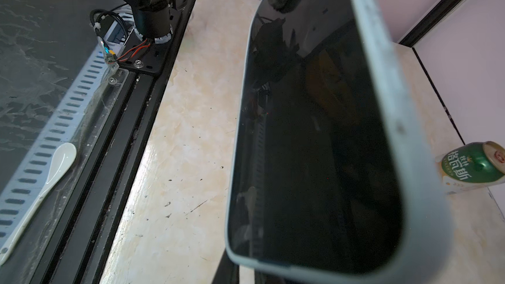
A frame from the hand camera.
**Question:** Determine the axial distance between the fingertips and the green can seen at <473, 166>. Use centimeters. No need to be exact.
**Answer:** 19 cm

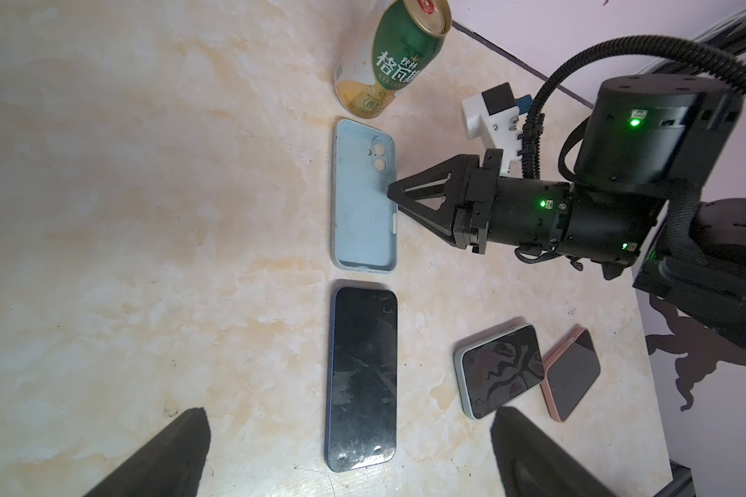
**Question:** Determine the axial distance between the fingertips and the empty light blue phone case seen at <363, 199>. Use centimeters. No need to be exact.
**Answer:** 25 cm

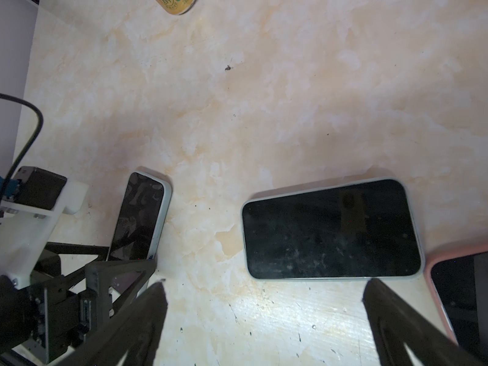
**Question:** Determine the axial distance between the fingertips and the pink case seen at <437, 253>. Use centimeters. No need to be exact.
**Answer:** 5 cm

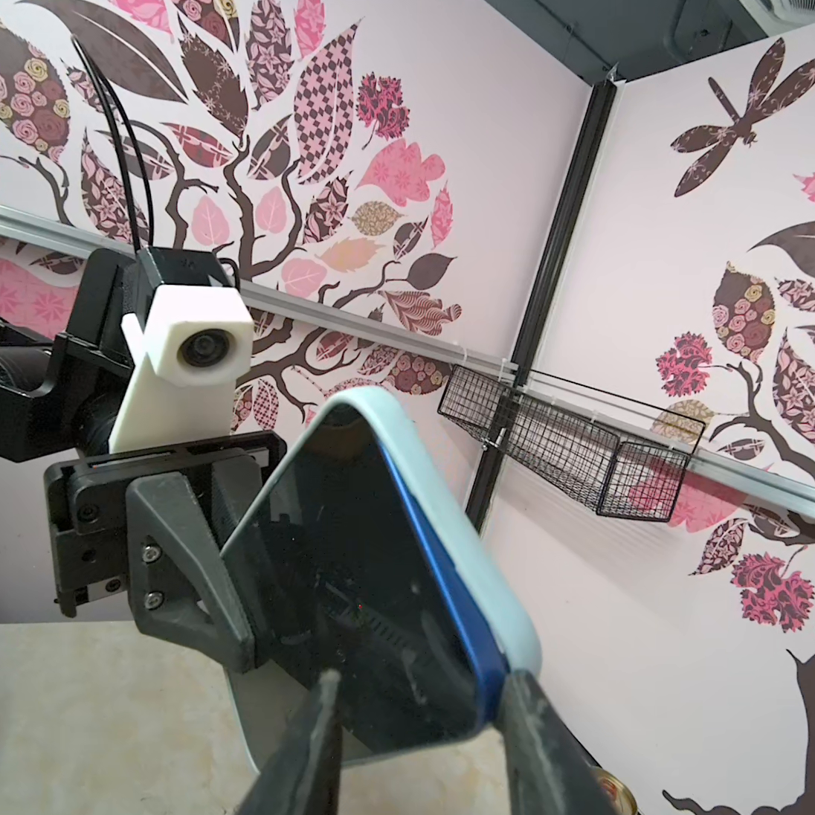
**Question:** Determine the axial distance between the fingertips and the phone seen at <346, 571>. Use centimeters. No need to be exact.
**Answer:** 3 cm

